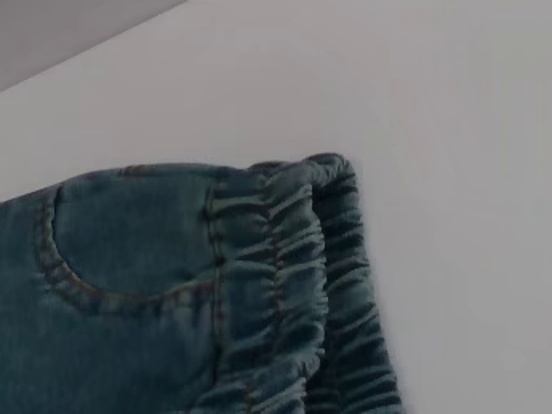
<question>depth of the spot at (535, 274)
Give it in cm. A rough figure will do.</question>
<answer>~36cm</answer>
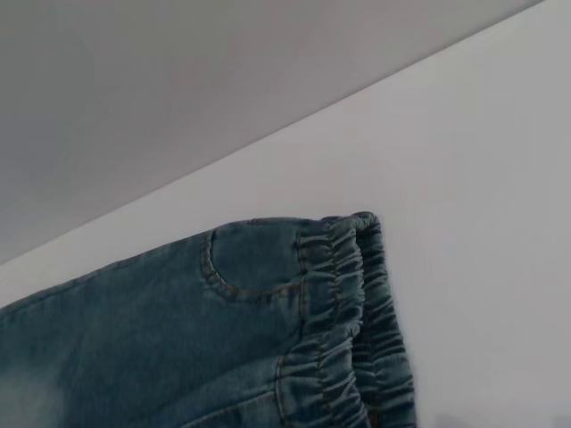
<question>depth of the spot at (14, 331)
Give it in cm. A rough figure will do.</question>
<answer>~55cm</answer>
